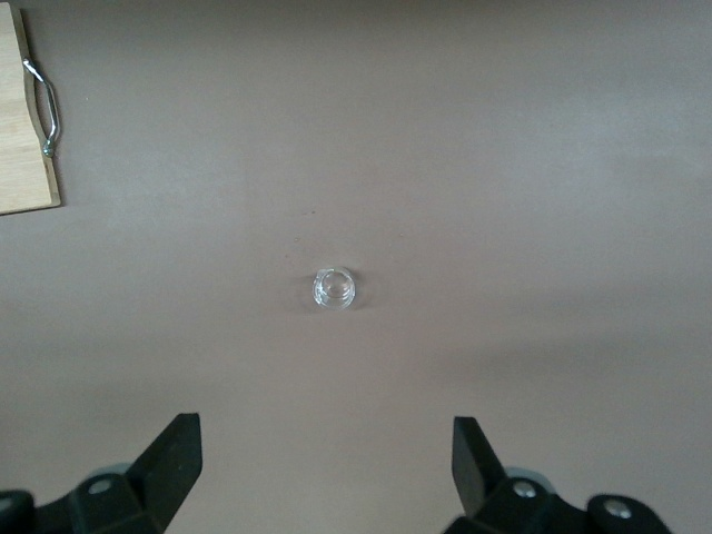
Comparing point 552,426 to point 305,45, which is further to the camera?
point 552,426

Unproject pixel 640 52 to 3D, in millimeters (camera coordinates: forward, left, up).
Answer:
(518, -342, 263)

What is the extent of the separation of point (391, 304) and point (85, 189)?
41.8 cm

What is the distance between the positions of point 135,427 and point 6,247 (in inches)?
11.40

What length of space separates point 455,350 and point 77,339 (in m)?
0.500

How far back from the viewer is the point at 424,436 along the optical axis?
57.3 centimetres

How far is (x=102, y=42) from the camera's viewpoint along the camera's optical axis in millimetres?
525

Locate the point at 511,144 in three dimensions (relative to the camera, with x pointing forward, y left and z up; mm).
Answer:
(531, -189, 155)

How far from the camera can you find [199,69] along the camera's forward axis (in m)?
0.527

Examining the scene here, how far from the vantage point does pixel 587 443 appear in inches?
22.49

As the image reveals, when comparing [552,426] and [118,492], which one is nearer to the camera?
[118,492]

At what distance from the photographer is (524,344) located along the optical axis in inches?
21.97

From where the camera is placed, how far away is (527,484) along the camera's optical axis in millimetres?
104

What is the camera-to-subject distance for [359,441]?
0.575 m

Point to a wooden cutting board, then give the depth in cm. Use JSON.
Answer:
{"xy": [22, 134], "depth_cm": 52.3}

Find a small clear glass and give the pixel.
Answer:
[334,288]

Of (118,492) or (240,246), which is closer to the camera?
(118,492)

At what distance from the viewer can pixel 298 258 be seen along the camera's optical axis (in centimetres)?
55.0

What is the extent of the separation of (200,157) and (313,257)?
18.9 cm
